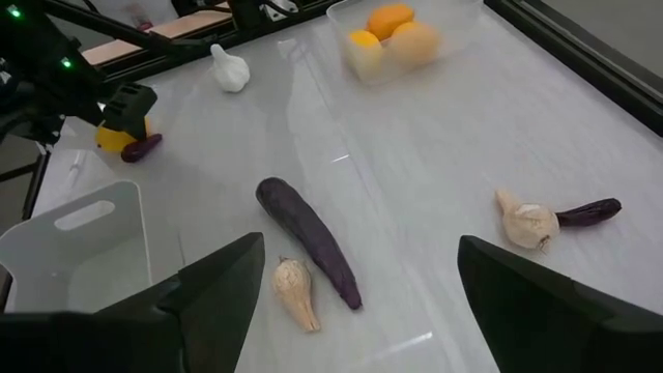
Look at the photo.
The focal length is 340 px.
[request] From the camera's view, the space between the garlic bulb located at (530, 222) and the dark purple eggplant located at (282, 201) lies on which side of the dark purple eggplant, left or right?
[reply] right
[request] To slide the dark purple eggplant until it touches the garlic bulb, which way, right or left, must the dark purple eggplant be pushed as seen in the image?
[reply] right
